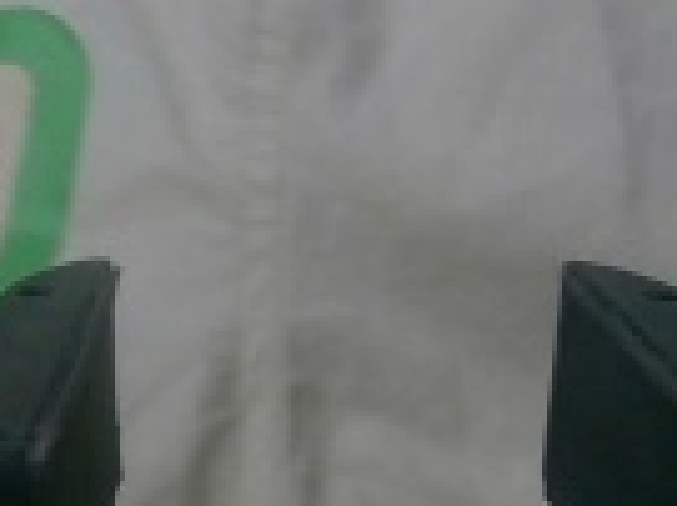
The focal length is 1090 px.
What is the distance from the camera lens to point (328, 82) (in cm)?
18.2

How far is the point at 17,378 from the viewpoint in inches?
3.12

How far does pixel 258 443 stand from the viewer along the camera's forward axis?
0.161 meters

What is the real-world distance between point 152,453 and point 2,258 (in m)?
0.041

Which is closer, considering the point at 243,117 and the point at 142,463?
the point at 142,463

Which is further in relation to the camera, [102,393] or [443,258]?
[443,258]

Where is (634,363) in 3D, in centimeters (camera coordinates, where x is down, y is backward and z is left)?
(0.9, -8.7, -2.3)

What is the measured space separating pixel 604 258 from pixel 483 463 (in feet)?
0.121

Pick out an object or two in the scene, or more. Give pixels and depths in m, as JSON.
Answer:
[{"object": "beige shirt", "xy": [428, 172], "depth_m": 0.176}]

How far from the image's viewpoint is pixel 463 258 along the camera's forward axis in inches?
6.73

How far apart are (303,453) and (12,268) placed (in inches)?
2.17

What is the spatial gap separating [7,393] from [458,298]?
0.101m

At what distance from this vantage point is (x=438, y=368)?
0.543 ft

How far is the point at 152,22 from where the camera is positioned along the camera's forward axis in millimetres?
186

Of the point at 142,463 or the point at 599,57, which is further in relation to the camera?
the point at 599,57

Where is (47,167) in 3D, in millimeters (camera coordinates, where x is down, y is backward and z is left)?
(-14, -176, 48)

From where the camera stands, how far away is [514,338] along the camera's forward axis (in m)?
0.167

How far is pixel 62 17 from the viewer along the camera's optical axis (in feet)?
0.611
